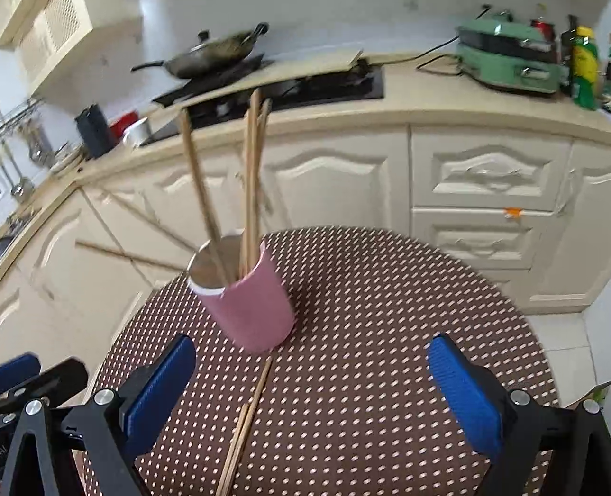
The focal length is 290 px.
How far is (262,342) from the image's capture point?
0.289m

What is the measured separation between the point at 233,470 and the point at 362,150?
59.9 centimetres

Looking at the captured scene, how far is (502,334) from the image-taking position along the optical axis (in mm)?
245

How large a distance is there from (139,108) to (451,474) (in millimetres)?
1738

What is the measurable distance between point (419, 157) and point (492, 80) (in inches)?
11.68

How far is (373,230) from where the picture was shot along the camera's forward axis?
0.399 meters

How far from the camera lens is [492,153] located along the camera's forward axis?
509 mm

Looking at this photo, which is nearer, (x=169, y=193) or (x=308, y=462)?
(x=308, y=462)

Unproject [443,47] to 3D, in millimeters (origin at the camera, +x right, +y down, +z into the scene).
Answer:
(481, -711, 767)

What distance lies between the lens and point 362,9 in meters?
0.755

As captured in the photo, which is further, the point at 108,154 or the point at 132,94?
the point at 132,94

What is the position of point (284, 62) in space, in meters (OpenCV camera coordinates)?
(-0.071, -0.609, 0.820)

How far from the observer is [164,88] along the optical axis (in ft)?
3.734

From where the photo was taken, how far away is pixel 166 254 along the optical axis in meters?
1.080

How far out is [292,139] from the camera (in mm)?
618

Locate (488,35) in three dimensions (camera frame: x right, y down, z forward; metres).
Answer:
(0.417, -0.494, 0.438)

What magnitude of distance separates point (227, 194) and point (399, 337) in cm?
63.7

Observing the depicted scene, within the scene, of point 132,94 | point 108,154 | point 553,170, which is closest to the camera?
point 553,170

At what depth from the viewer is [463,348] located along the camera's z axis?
0.249 metres

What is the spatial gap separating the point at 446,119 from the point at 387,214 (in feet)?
0.937

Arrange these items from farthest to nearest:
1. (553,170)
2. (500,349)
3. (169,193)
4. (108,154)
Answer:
(108,154) → (169,193) → (553,170) → (500,349)

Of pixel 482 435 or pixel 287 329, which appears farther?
pixel 287 329

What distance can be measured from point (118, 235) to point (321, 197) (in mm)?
915
